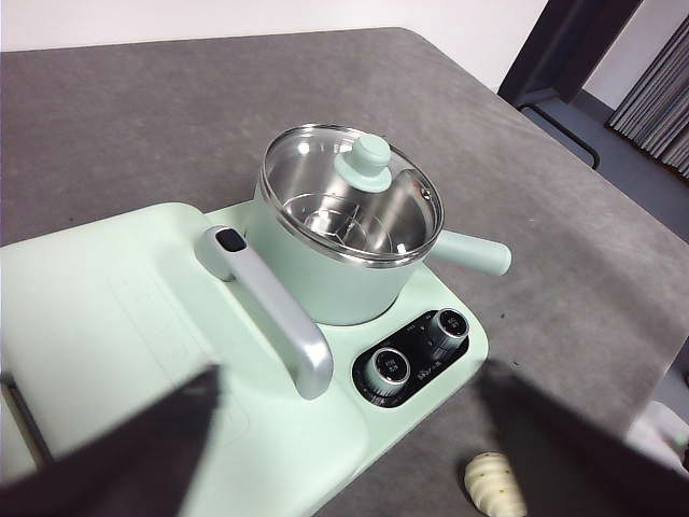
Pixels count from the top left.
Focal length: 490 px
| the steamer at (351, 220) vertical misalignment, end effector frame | 5 centimeters down |
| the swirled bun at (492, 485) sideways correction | 11 centimeters right |
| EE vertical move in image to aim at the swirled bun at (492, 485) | down |
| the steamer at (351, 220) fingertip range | 31 centimeters |
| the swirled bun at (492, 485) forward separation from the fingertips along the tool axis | 20 centimeters |
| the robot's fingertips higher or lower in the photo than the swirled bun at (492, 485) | higher |
